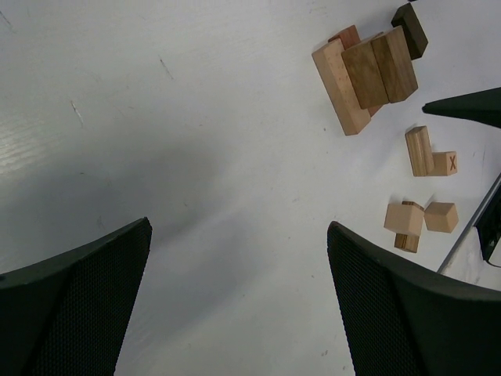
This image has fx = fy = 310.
- Tell the distance of the fingers tips to the brown wood block @ column 354, row 117. Answer in cm. Use a full sentence.
- The Euclidean distance from the gripper fingertips to the brown wood block @ column 354, row 117 is 20.9 cm.
- Please report the left/right offset of the tan block @ column 441, row 215 from the gripper. Answer in cm. Use a full sentence.
- The side offset from the fingertips to the tan block @ column 441, row 215 works out to 25.7 cm to the right.
- Along the viewing direction, how far away is the tan block @ column 441, row 215, in cm? Use a full sentence.
- The distance between the camera and the tan block @ column 441, row 215 comes out to 40.0 cm.
